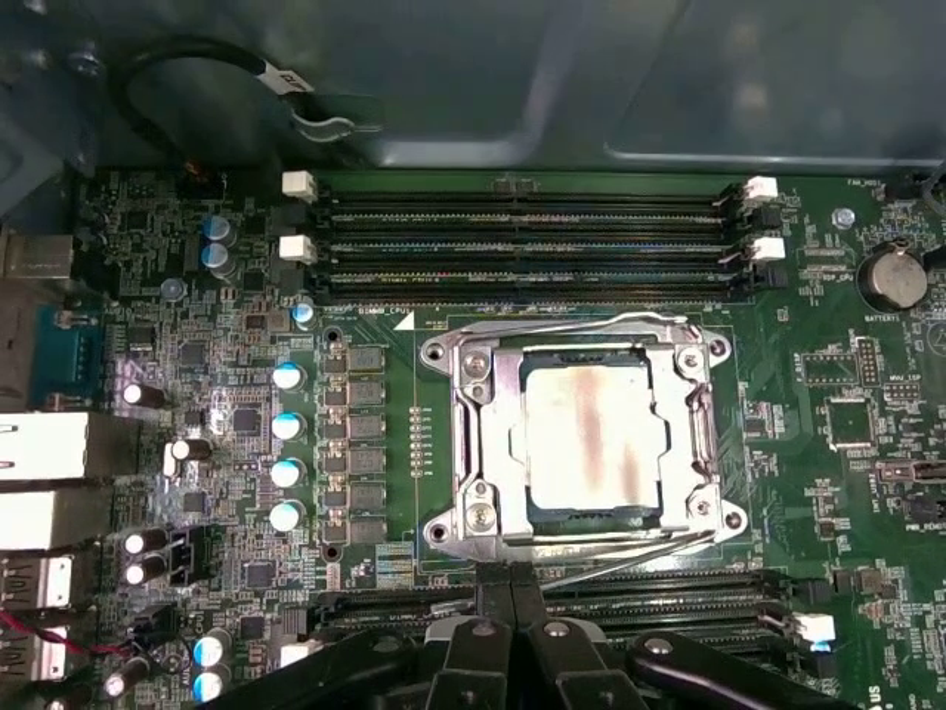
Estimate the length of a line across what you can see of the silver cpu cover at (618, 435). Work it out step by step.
Real span ≈ 8.3 cm
Edges: (452, 445), (713, 430)
Span in pixels = sqrt((713 - 452)^2 + (445 - 430)^2) = 261 px
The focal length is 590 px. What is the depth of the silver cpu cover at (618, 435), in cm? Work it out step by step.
Distance from the camera = focal length * real span / span in pixels = 590 * 8.3 / 261 = 18.8 cm
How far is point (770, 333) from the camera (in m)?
0.20
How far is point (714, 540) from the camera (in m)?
0.18
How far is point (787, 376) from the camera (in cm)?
19.6
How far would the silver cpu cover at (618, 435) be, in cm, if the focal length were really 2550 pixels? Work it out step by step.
Distance from the camera = focal length * real span / span in pixels = 2550 * 8.3 / 261 = 81.1 cm
